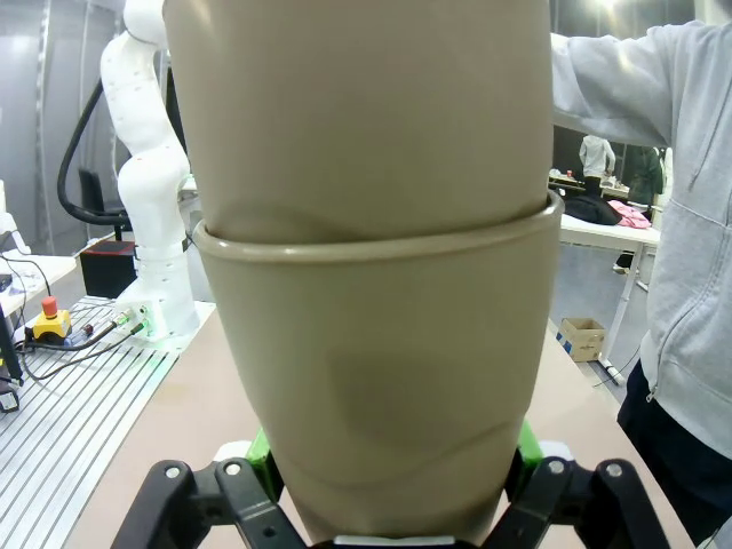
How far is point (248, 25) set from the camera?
0.150ft

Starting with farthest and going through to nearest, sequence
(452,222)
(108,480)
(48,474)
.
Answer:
(48,474) → (108,480) → (452,222)

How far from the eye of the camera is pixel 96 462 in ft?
1.59

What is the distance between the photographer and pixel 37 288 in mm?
775

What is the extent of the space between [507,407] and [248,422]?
0.41m

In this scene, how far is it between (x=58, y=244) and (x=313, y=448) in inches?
189.56

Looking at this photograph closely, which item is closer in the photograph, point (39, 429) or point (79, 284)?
point (39, 429)

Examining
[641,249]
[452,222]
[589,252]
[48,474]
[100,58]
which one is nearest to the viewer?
[452,222]

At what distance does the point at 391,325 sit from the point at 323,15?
0.151ft

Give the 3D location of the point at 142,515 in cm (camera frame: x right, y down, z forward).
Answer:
(-4.8, 4.9, 7.0)

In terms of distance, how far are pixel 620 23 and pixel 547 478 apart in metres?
7.02

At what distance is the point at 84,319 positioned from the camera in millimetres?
864

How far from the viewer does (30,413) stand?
1.770 feet

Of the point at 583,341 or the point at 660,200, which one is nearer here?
the point at 583,341

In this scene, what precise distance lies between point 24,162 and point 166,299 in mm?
3508

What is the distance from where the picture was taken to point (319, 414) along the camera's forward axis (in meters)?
0.07

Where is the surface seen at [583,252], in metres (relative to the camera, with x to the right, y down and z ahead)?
(2.800, -0.472, 4.791)

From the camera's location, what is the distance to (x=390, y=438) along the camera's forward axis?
76mm

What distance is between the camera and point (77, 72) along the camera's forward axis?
311.0cm

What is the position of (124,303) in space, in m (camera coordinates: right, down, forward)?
(-0.542, 0.033, 0.815)

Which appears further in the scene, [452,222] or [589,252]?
[589,252]

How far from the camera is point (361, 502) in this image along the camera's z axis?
0.09 meters

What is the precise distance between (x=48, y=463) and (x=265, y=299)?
0.66 metres
